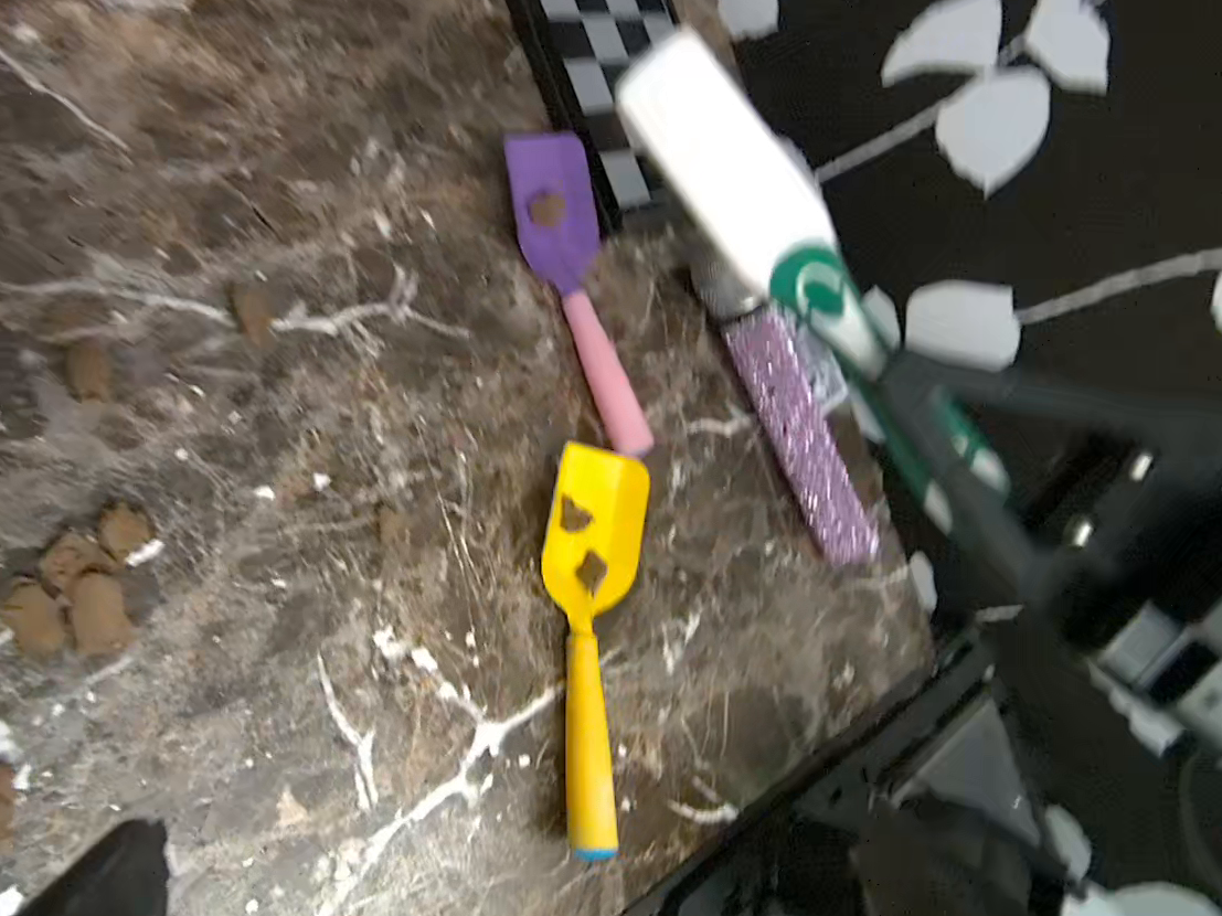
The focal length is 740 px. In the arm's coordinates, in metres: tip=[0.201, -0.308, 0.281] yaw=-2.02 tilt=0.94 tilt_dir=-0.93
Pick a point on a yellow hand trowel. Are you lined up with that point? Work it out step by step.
Yellow hand trowel: pixel (594, 532)
Spot straight below the gripper: (161, 744)
Offset right in the image ≈ 0.216 m
Offset up in the image ≈ 0.102 m
Image right, in the arm's axes = (cos(yaw), sin(yaw)) = (cos(-2.02), sin(-2.02)) = (-0.434, -0.901)
Image up, in the arm's axes = (-sin(yaw), cos(yaw)) = (0.901, -0.434)
Move = offset right · image right + offset up · image up = 0.216 · (-0.434, -0.901) + 0.102 · (0.901, -0.434) = (-0.002, -0.239) m
New position = tip + move = (0.201, -0.308) + (-0.002, -0.239) = (0.199, -0.547) m
Length of the move = √((-0.002)² + (-0.239)²) = 0.239 m
Lined up (within 0.02 m)? 0.239 ≥ 0.02, so no
